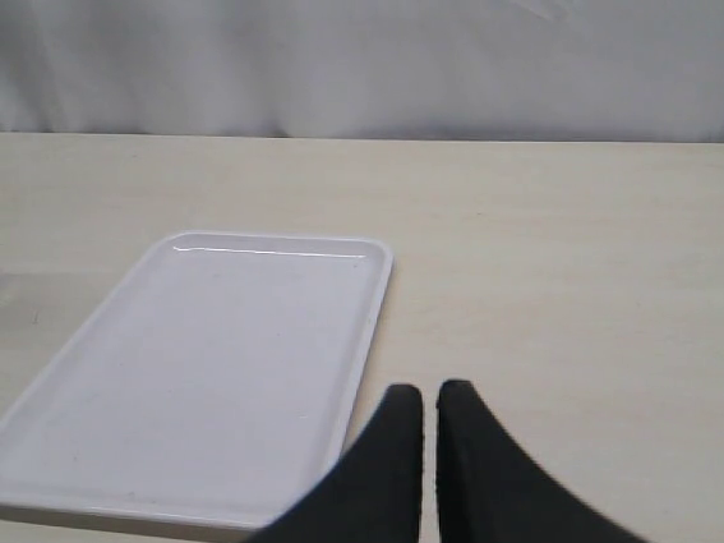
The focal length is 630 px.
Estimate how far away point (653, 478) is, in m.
0.333
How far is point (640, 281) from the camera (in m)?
0.480
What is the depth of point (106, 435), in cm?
36.4
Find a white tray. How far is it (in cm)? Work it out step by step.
Pixel: (193, 372)
Opposite edges: (44, 368), (355, 396)
Size in the image = sqrt((355 - 44)^2 + (396 - 368)^2) = 312 px
Real size ≈ 20.0 cm
Distance from the camera = focal length * real size / size in the image = 630 * 20.0 / 312 = 40.4 cm
